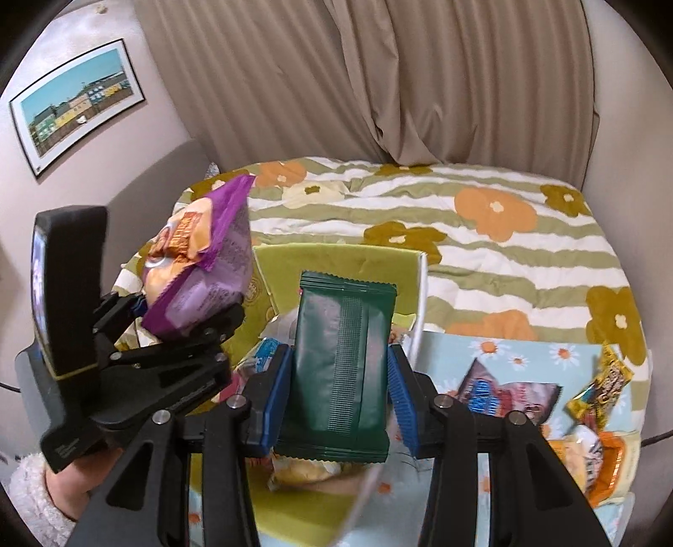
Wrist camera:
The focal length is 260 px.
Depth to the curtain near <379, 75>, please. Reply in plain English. 77.6 centimetres.
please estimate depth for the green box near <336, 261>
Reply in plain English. 33.1 centimetres or so.
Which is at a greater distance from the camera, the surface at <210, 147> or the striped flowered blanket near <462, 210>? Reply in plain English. The surface at <210, 147> is the more distant one.
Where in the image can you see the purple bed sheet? I can't find the purple bed sheet in this picture.
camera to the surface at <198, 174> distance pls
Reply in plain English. It's 119.3 centimetres away.
